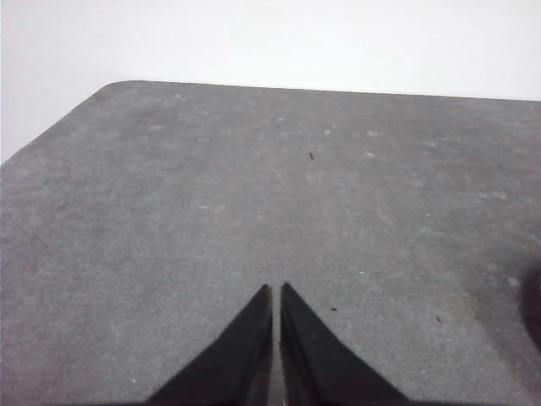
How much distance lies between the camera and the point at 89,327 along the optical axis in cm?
24.8

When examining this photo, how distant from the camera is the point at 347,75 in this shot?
69.4 centimetres

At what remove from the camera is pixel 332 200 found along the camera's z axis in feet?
1.28

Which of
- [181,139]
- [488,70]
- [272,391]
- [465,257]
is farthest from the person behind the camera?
[488,70]

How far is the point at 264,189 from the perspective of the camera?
15.92 inches

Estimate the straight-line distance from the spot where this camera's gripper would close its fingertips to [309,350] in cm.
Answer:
4.1

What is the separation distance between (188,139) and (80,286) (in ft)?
0.88

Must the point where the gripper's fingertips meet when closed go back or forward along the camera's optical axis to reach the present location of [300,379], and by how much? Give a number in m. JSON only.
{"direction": "back", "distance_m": 0.036}

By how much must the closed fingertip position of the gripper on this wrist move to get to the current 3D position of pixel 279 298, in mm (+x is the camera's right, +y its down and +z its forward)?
(1, 39, 155)

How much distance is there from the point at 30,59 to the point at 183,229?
0.54 meters

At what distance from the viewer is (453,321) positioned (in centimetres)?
26.7

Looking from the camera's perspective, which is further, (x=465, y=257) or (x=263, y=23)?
(x=263, y=23)

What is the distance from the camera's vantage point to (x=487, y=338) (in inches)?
10.05

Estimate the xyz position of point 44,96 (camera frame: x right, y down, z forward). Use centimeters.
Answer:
(-42.0, -19.4, 69.7)

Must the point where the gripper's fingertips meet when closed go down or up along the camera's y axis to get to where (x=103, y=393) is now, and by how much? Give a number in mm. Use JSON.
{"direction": "down", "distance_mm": 75}

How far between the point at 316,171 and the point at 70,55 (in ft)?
1.66

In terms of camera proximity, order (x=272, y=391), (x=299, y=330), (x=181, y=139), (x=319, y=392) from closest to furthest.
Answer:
(x=319, y=392)
(x=299, y=330)
(x=272, y=391)
(x=181, y=139)

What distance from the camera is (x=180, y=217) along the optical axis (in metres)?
0.35

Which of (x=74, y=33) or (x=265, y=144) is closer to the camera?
(x=265, y=144)

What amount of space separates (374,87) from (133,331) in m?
0.61

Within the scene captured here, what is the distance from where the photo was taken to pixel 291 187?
411 millimetres

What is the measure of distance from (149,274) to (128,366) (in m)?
0.08

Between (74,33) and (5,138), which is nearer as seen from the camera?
(74,33)

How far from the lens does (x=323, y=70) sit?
27.10 inches

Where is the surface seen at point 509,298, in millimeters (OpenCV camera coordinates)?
(174, 71, 288)

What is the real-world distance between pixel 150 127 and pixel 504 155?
1.552ft

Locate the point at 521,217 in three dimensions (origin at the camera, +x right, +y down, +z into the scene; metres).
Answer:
(0.242, 0.014, 0.382)
